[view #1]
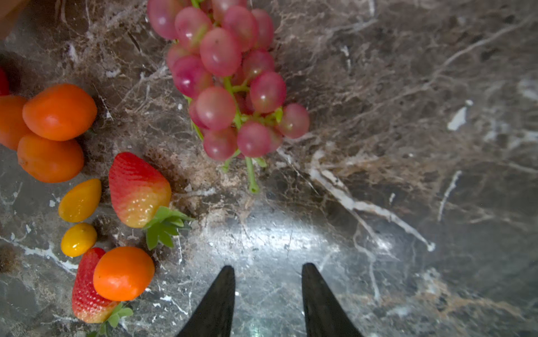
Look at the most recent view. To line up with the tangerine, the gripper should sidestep left.
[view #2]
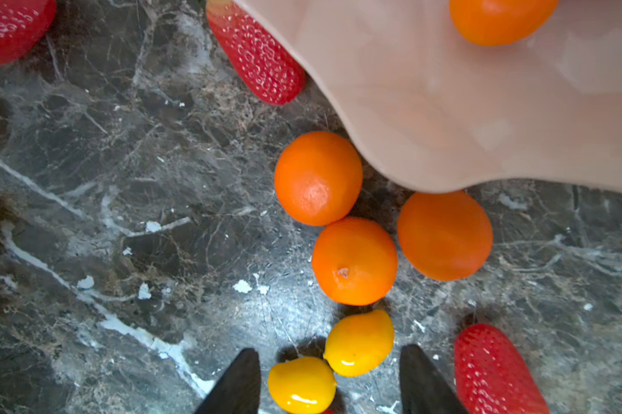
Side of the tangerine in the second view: right.
